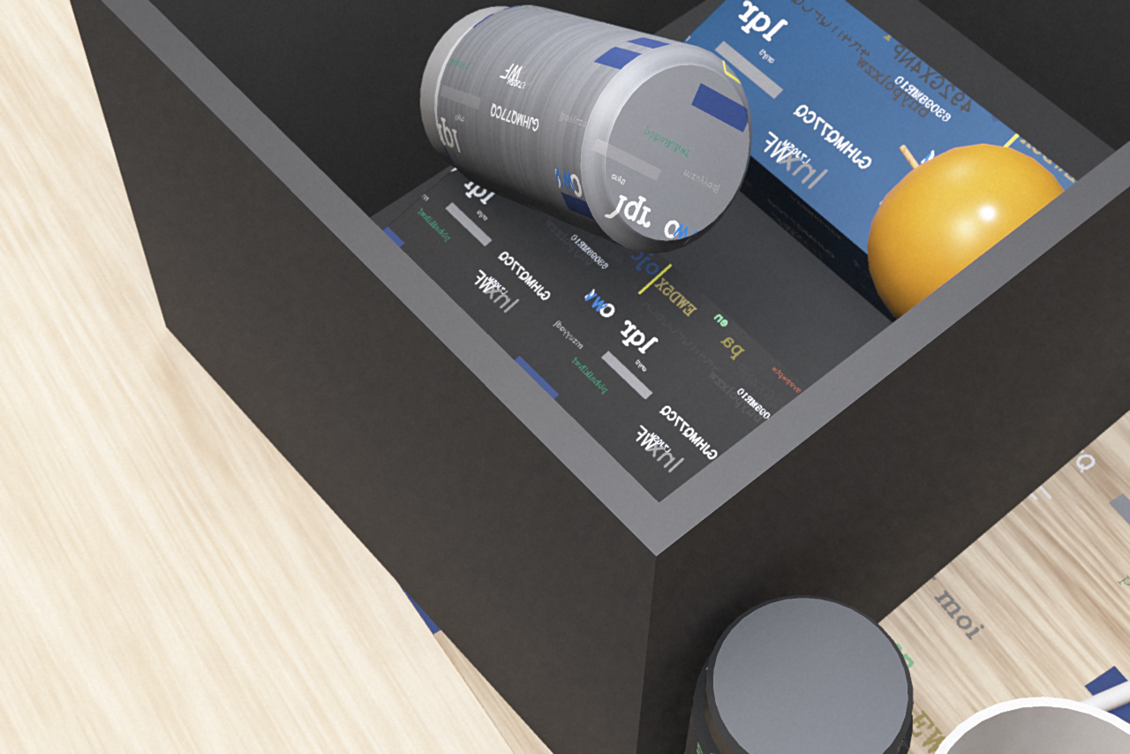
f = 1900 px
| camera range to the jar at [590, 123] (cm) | 62.7 |
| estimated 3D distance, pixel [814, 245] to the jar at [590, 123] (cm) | 22.7 |
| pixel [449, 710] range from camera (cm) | 72.9 |
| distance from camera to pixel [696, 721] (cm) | 58.5 |
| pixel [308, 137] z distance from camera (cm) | 78.3 |
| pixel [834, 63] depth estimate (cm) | 79.3 |
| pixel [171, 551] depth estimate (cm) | 76.5 |
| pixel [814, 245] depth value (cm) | 82.8 |
